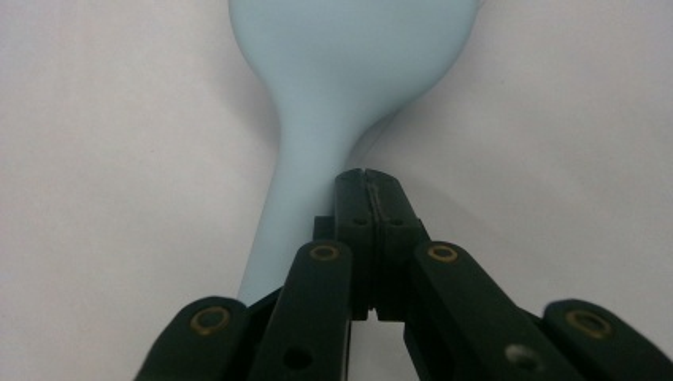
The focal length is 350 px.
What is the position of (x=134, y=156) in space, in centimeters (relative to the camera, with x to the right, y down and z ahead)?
(-7.6, -1.3, 12.9)

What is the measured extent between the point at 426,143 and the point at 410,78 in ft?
0.133

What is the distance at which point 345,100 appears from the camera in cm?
9.1

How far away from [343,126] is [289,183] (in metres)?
0.022

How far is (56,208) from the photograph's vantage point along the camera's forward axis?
0.425 ft

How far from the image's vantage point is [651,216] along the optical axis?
119 millimetres

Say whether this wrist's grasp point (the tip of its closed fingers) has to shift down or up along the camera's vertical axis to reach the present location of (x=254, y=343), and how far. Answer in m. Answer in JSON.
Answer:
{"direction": "down", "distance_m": 0.020}

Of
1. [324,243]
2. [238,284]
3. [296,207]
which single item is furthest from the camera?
[238,284]

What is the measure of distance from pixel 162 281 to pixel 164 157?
46 millimetres

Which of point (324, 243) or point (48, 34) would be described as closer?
point (324, 243)

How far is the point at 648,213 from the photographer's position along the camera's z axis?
0.119 m

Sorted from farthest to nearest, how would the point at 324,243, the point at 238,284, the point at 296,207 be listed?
the point at 238,284 > the point at 296,207 > the point at 324,243

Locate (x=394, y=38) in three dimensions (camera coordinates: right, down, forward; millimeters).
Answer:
(14, -37, 84)

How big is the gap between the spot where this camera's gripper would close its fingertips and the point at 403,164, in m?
0.025

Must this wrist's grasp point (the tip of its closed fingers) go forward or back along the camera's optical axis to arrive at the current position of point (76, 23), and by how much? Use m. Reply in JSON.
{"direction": "forward", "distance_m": 0.021}

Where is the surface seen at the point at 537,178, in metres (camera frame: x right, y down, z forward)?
(0.071, -0.004, 0.122)

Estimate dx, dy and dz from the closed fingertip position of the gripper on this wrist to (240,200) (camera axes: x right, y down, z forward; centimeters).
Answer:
(-4.4, -0.3, 1.4)

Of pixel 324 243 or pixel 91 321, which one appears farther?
pixel 91 321

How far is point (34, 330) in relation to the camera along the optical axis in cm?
12.7

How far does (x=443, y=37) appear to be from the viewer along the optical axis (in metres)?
0.085

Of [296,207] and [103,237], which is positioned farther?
[103,237]

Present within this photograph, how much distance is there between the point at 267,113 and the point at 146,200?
5.6 cm

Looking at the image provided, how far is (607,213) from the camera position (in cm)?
12.0

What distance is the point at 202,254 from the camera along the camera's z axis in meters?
0.126

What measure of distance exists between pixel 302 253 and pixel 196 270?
0.232ft

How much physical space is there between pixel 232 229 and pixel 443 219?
2.99 inches

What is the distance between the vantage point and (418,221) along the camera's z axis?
0.263 feet
